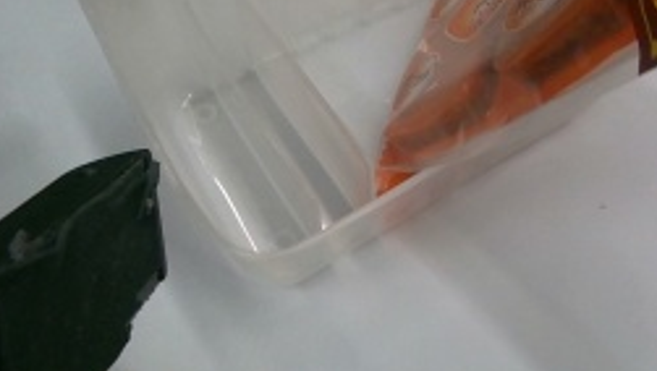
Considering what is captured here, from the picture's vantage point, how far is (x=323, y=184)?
0.286m

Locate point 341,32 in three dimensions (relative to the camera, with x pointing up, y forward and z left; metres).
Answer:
(0.092, 0.337, -0.008)

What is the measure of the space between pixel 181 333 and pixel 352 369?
7.3 cm

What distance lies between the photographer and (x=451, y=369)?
9.27 inches

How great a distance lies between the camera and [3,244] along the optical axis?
0.217 ft

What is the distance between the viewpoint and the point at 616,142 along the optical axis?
28.5 centimetres

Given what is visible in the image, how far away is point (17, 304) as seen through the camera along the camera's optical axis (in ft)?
0.202

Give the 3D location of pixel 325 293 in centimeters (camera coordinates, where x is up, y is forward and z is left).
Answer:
(-4.7, 25.6, 0.0)

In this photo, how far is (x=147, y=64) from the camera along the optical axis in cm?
28.3

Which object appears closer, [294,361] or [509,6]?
[509,6]

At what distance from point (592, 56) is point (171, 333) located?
0.199m

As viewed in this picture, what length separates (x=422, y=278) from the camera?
256 mm

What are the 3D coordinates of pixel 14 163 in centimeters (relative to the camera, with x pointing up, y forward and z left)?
(1.2, 30.5, 15.7)

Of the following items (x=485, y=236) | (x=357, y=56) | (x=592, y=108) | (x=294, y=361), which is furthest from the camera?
(x=357, y=56)

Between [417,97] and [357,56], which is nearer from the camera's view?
[417,97]

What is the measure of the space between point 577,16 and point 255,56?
0.628ft

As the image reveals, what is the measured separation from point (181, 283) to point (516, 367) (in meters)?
0.148

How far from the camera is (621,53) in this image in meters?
0.161

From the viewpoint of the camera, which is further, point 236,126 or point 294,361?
point 236,126

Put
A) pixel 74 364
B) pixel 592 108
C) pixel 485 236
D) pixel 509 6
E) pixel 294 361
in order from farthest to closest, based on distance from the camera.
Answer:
pixel 592 108 > pixel 485 236 > pixel 294 361 > pixel 509 6 > pixel 74 364

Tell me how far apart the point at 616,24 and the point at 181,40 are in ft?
0.671

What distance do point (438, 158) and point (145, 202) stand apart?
0.166 m

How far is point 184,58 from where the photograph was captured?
295 millimetres
